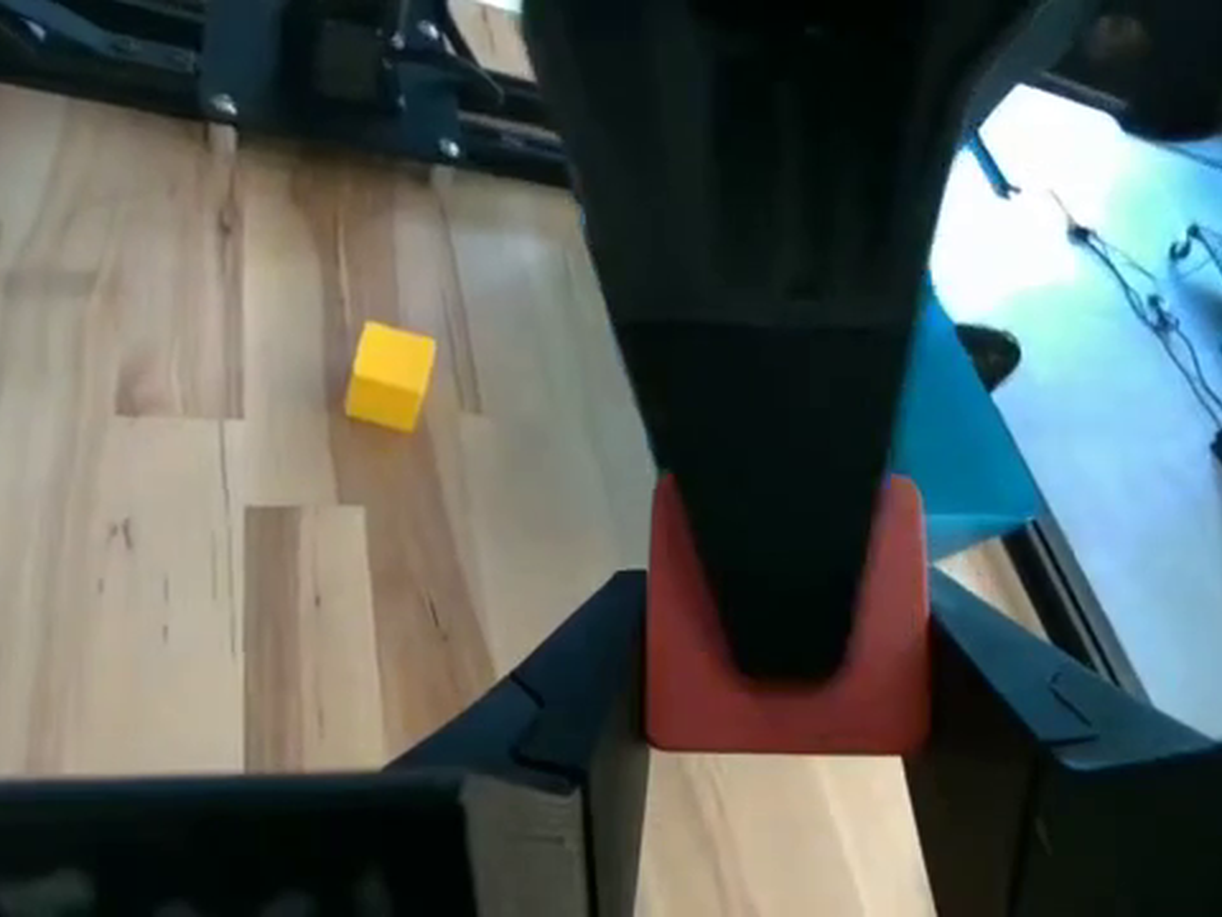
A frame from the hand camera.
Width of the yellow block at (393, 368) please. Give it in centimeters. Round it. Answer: 3 centimeters.
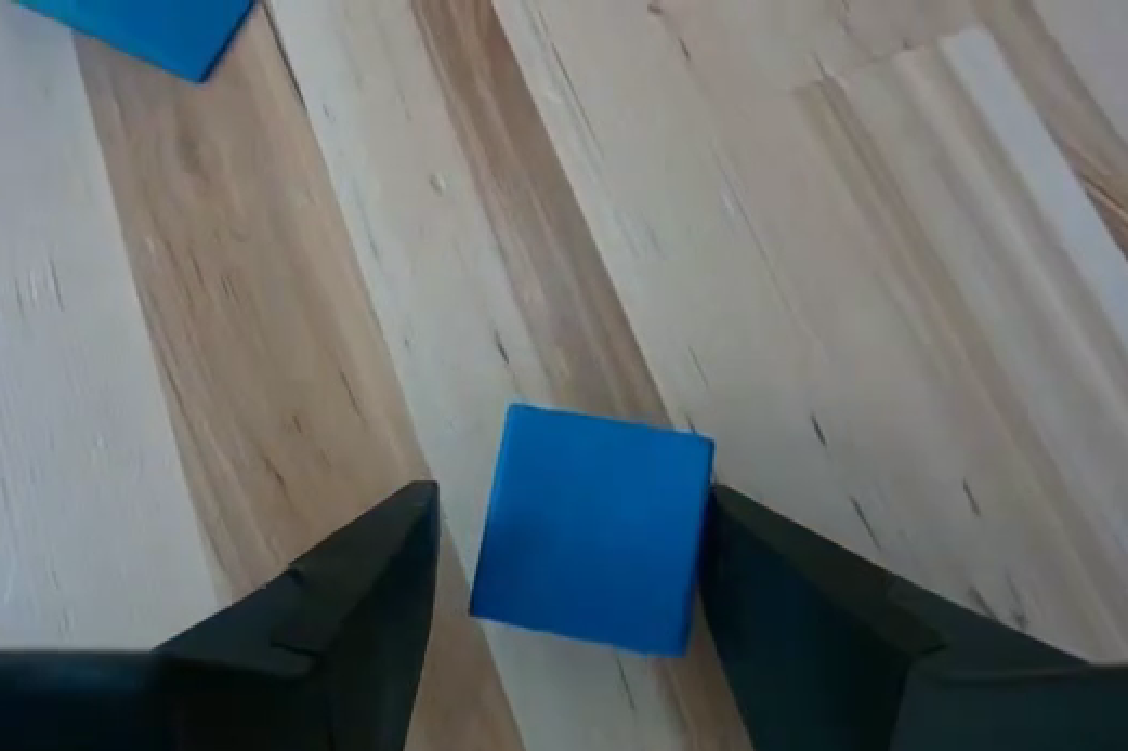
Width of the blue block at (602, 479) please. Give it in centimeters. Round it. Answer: 3 centimeters.
